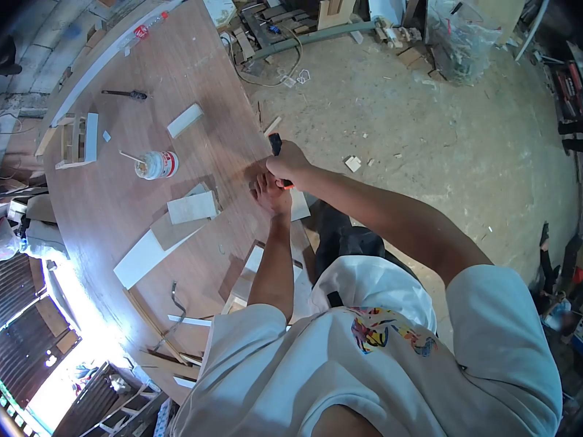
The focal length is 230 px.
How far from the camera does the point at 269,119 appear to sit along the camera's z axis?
127.3 cm

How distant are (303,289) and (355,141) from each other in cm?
99.0

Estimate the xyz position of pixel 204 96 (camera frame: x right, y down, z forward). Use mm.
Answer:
(-258, -363, 558)

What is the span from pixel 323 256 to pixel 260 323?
29.1 centimetres

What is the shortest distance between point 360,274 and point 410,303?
0.456 feet

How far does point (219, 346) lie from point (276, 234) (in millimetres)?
291

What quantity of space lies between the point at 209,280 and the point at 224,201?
27.6 cm

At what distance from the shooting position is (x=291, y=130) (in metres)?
1.279

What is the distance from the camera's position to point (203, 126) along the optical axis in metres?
0.581

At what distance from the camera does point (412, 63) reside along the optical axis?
3.604 feet

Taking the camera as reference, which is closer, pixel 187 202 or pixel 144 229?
pixel 187 202

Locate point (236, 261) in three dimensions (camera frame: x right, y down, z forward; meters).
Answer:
(-0.170, 0.130, 0.666)

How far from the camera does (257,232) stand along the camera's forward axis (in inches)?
25.27

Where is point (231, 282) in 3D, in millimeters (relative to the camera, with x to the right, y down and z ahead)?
(-191, 201, 676)

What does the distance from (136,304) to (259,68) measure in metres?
1.477

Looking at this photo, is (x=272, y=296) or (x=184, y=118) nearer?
(x=272, y=296)

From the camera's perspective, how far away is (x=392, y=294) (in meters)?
0.443

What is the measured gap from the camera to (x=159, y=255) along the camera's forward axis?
2.161ft

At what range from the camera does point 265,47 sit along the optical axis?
1131 mm

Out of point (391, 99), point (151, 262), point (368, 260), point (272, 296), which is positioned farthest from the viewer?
point (391, 99)

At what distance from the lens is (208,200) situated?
578mm

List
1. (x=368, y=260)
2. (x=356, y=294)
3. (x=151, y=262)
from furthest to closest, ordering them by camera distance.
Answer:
(x=151, y=262)
(x=368, y=260)
(x=356, y=294)

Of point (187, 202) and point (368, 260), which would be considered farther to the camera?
point (187, 202)
